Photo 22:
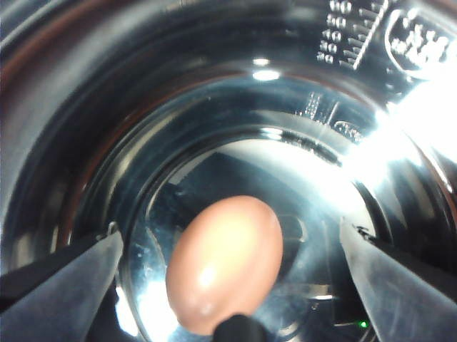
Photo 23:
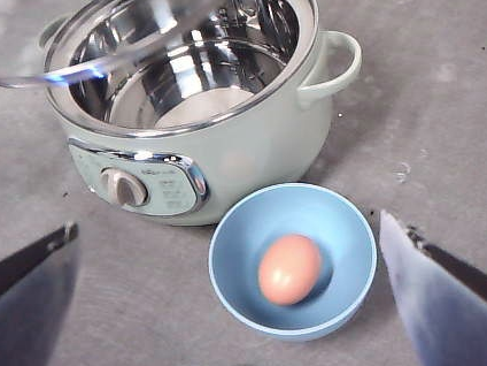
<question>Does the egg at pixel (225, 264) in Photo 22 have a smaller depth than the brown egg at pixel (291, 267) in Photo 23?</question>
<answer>Yes</answer>
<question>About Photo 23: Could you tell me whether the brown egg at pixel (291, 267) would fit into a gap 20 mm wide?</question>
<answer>No</answer>
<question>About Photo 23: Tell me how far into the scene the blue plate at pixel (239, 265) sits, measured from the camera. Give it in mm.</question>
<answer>403 mm</answer>
